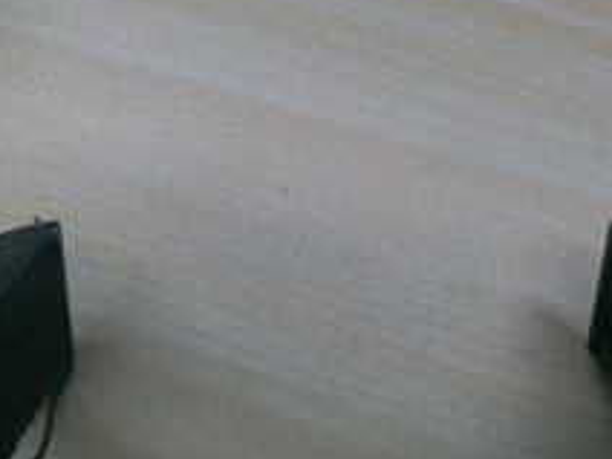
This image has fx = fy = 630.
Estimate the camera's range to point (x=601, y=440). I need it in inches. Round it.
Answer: approximately 4 in
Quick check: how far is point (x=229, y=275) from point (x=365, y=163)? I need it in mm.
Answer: approximately 34 mm
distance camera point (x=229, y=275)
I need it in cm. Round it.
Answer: approximately 11 cm
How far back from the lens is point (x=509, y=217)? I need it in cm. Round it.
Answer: approximately 12 cm
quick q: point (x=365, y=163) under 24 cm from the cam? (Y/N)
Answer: Y
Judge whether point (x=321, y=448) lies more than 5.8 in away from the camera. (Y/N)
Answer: N
